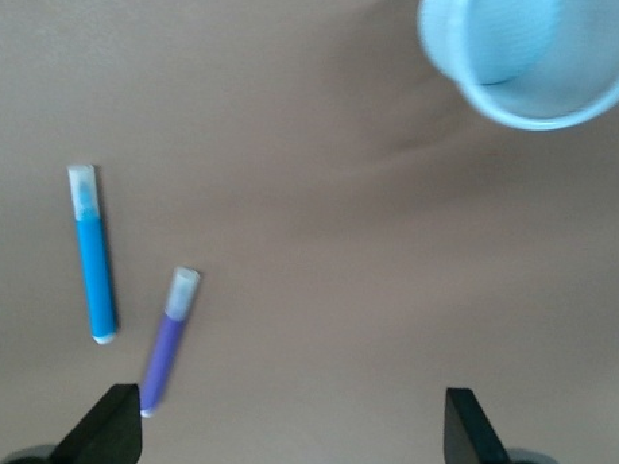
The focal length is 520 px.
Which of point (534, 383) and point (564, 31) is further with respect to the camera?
point (534, 383)

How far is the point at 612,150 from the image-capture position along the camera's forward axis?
32.9 centimetres

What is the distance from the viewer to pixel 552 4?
0.29 metres

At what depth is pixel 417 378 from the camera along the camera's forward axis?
0.41 m

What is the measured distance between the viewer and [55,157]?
343mm

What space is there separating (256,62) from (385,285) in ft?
0.58

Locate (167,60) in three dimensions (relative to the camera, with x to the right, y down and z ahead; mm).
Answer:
(-86, -104, 315)

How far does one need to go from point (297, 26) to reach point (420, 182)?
126 millimetres

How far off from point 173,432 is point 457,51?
0.37 m

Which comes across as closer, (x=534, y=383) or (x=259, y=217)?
(x=259, y=217)

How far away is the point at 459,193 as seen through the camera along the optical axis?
1.128 feet

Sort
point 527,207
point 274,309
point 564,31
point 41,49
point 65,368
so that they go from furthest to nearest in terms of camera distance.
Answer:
point 65,368 → point 274,309 → point 527,207 → point 41,49 → point 564,31

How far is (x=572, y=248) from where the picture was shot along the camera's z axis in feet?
1.18

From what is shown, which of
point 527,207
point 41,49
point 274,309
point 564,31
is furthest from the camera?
point 274,309

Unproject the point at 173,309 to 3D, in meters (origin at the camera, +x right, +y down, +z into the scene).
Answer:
(-0.097, 0.055, 0.381)

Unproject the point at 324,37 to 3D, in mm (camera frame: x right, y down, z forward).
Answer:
(9, -116, 306)

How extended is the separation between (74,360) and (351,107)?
11.17 inches

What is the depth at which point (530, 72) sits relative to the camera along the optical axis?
298mm

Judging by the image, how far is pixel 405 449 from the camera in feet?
1.43

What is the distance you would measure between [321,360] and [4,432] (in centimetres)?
26.8

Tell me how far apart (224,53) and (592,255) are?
11.20 inches

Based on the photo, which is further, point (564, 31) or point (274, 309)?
point (274, 309)

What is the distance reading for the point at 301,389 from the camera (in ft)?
1.36
